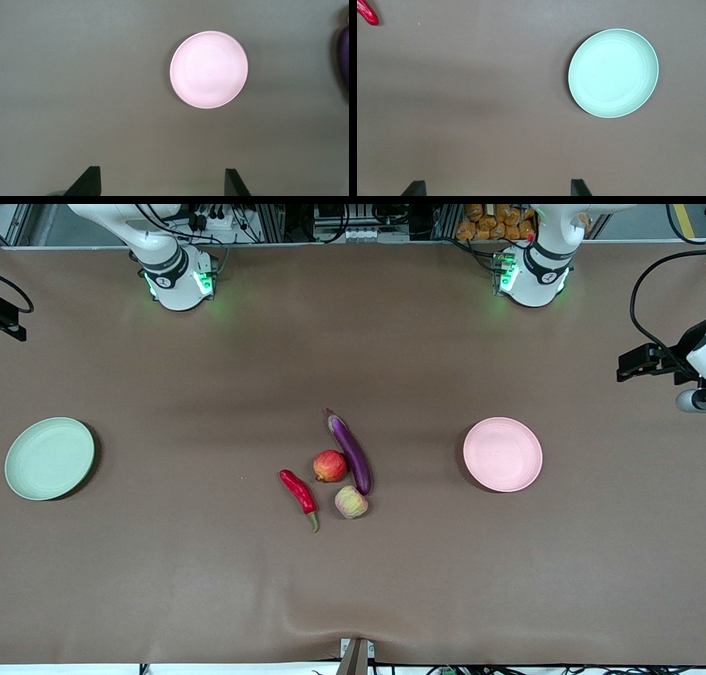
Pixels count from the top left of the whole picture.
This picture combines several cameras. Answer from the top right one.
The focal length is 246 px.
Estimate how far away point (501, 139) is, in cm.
68.0
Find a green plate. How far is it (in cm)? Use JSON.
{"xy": [613, 73], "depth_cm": 63.0}
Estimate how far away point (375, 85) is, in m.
0.644
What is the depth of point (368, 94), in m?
0.651
